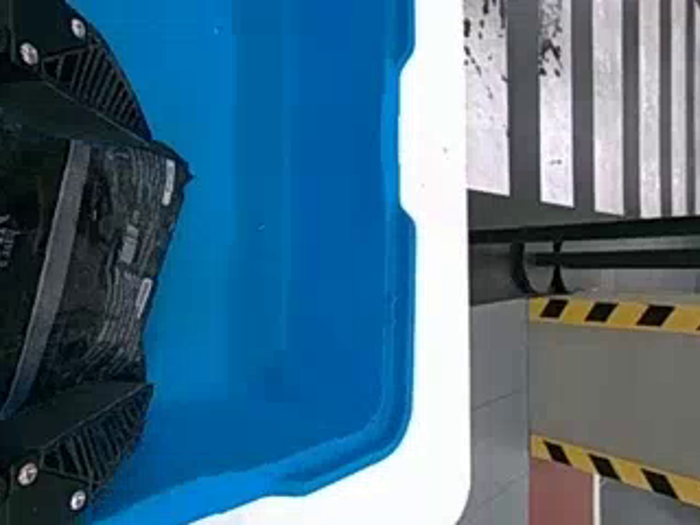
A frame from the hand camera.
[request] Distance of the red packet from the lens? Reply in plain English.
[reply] The camera can't see the red packet from here.
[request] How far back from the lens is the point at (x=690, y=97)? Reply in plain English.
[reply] Its depth is about 4.72m.
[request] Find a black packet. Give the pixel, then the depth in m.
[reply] (x=82, y=272), 0.17m
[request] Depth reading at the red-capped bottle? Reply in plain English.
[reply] I can't spot any red-capped bottle.
